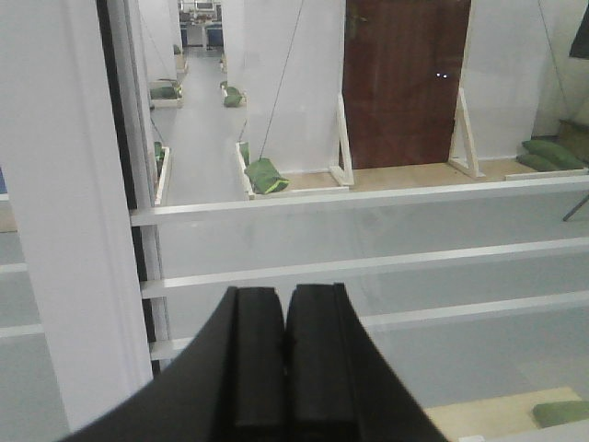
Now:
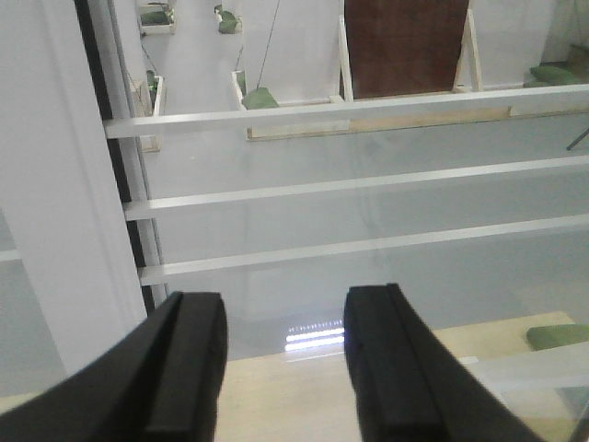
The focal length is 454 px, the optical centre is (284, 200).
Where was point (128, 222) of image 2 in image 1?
[143, 300]
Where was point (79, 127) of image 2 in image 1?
[104, 214]
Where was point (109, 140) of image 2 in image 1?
[132, 228]
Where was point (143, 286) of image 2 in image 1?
[152, 361]
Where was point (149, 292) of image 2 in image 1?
[157, 366]
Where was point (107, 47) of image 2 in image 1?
[133, 144]
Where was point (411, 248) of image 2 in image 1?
[413, 324]
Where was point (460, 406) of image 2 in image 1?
on the gripper
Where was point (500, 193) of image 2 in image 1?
[495, 272]
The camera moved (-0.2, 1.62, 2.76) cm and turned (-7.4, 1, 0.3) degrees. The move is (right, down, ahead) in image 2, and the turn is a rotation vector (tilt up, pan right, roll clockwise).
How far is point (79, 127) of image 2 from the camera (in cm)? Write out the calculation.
In image 1: (104, 214)
Lens distortion: small
Corrected for the turn = (104, 214) rotated by (7.4, -1, -0.3) degrees = (94, 156)
Disparity in y = 156 - 127 = 29 px
Pixels from centre = 156 - 200 = -44 px
Depth = (focal length * move down - pixels from centre * move ahead) / disparity = (454 * 1.62 - (-44) * 2.76) / 29 = (735.48 - (-121.44)) / 29 = 856.92 / 29 = 29.5 cm
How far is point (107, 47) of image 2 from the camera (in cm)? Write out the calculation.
In image 1: (133, 144)
Lens distortion: small
Corrected for the turn = (133, 144) rotated by (7.4, -1, -0.3) degrees = (120, 83)
Disparity in y = 83 - 47 = 36 px
Pixels from centre = 83 - 200 = -117 px
Depth = (focal length * move down - pixels from centre * move ahead) / disparity = (454 * 1.62 - (-117) * 2.76) / 36 = (735.48 - (-322.92)) / 36 = 1058.4 / 36 = 29.4 cm
